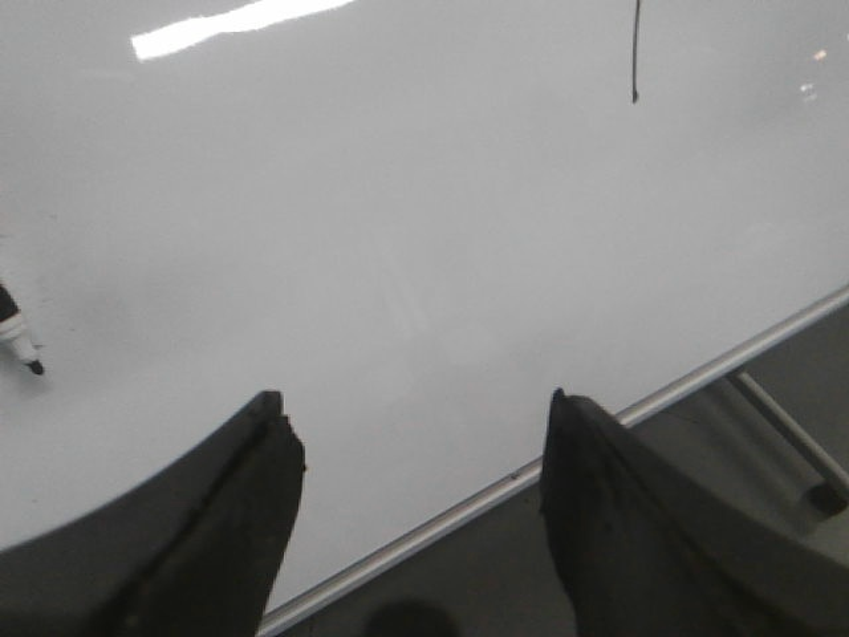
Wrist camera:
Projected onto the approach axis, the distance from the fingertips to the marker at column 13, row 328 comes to 176mm.
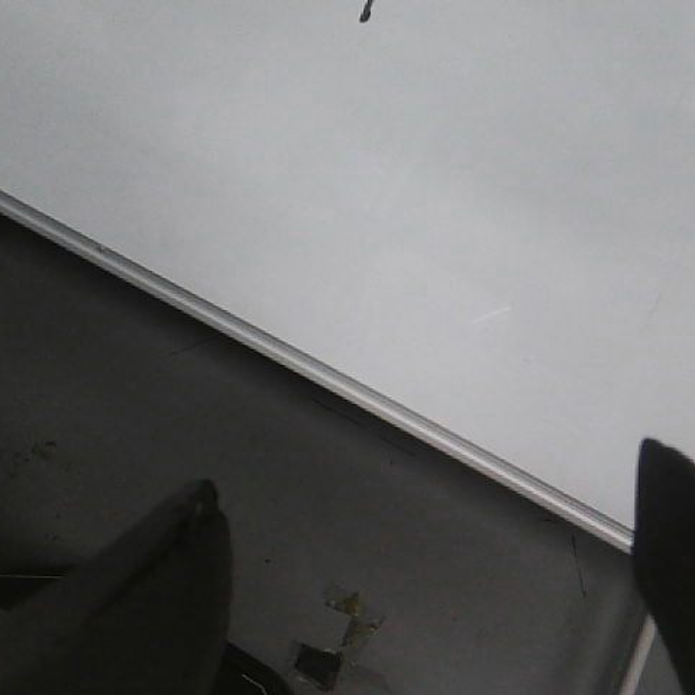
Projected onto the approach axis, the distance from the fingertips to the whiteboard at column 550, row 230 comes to 270mm.
